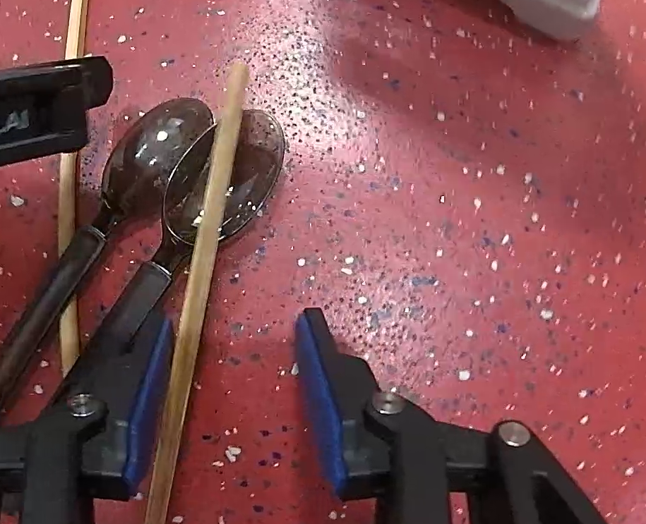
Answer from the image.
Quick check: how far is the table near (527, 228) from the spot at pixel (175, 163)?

123 millimeters.

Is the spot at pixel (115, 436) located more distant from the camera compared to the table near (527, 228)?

No.

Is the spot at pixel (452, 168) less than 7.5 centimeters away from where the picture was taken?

No.

